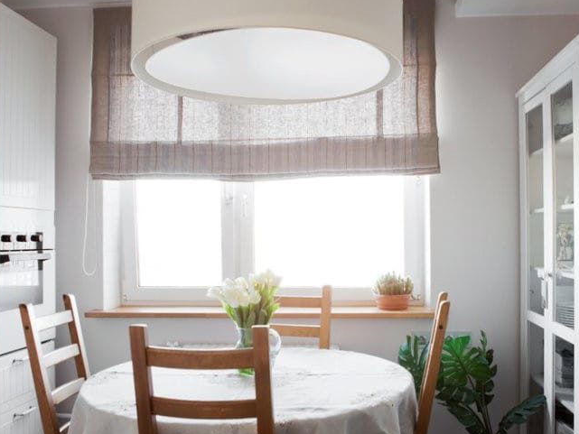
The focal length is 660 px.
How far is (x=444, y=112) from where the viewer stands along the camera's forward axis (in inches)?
137

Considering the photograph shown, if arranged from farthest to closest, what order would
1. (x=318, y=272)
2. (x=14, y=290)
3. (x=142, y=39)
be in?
(x=318, y=272)
(x=14, y=290)
(x=142, y=39)

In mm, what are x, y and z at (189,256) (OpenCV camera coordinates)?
(-571, 226, 3763)

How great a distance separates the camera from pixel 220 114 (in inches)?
139

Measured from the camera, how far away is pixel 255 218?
3.73 m

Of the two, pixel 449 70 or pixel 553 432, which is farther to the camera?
pixel 449 70

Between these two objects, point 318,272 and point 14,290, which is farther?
point 318,272

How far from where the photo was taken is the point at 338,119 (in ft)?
11.5

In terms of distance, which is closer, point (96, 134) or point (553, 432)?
point (553, 432)

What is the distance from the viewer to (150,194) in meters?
3.77

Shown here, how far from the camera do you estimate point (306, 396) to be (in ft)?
6.81

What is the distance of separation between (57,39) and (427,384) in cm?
267

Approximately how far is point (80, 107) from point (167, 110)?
0.50 m

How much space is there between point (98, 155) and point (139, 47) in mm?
1922

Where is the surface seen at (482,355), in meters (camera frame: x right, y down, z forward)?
(0.90, 0.64, 3.13)

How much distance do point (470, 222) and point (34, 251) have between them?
2.22m

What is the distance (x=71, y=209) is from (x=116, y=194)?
27cm

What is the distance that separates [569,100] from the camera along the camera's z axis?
2670 millimetres

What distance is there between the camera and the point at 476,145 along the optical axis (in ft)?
11.4

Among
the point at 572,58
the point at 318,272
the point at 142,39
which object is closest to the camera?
the point at 142,39

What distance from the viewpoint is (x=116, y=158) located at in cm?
354

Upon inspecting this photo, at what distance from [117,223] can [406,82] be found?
1.79 metres

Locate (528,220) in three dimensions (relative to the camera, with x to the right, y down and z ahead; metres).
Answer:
(1.16, 0.02, 3.26)
